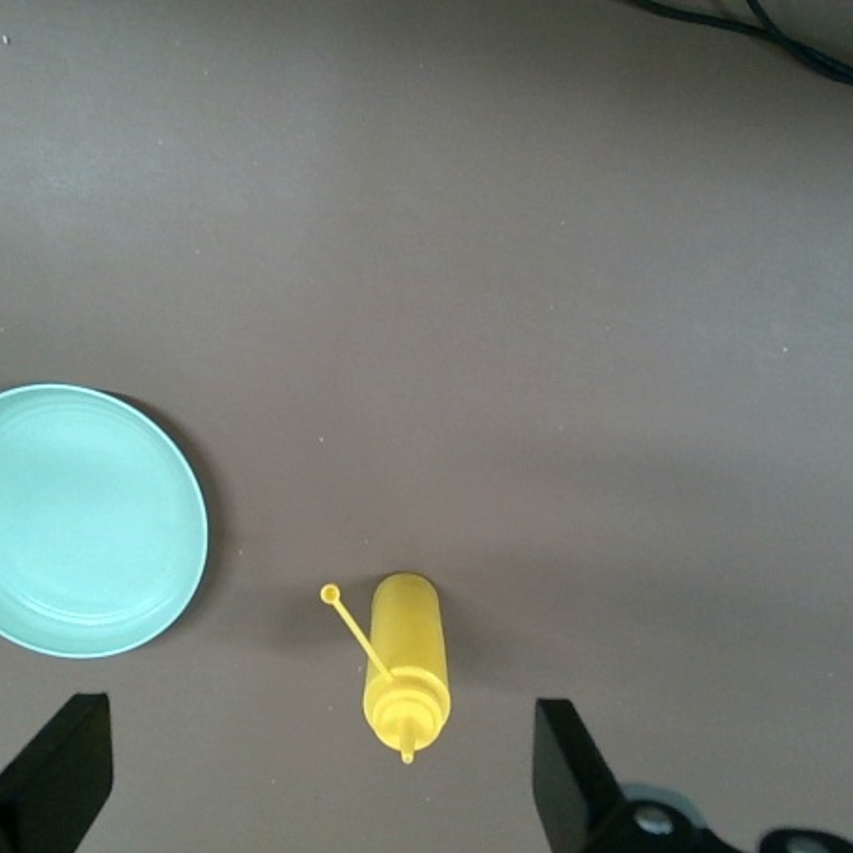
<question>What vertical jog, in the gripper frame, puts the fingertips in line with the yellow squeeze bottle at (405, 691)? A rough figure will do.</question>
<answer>9 centimetres down</answer>
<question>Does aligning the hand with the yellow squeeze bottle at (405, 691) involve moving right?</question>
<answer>Yes</answer>
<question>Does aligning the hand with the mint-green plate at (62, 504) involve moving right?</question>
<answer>No</answer>
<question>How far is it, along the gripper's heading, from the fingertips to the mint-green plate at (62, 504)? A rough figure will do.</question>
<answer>35 centimetres</answer>
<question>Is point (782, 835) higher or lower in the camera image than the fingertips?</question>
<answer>Lower</answer>
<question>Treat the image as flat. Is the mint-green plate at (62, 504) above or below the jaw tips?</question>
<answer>Above</answer>
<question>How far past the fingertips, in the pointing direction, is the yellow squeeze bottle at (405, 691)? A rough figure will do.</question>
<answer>21 centimetres</answer>
